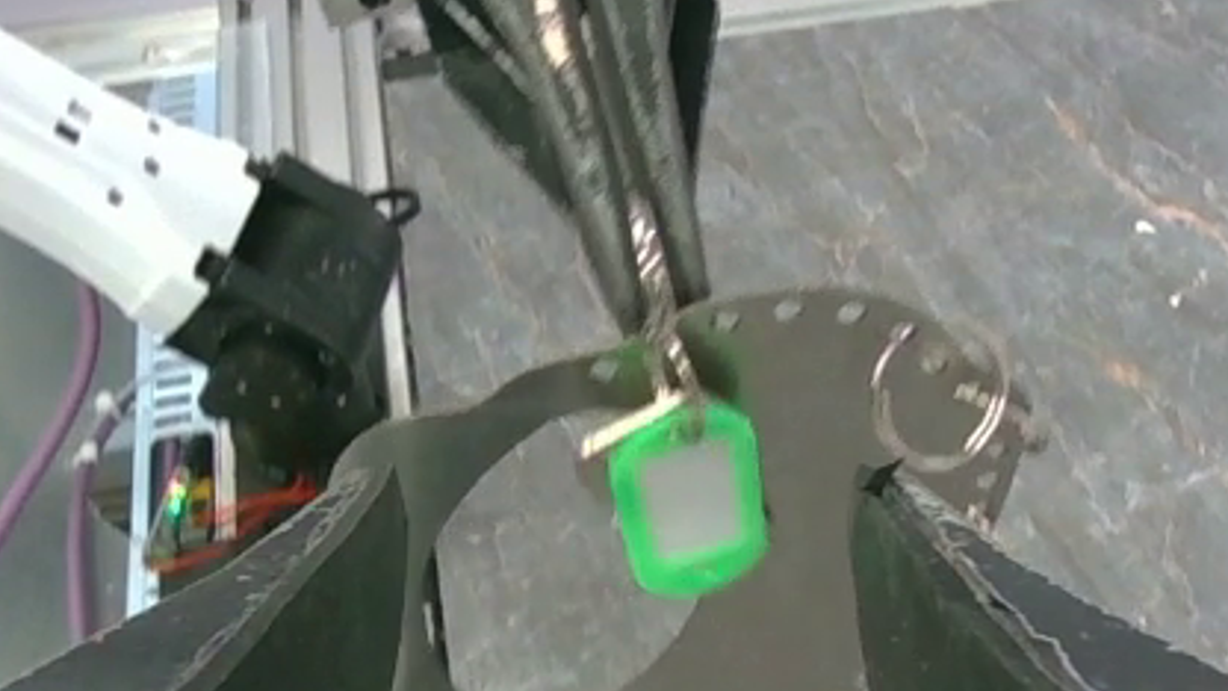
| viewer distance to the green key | 179 millimetres. |
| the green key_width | 21 millimetres. |
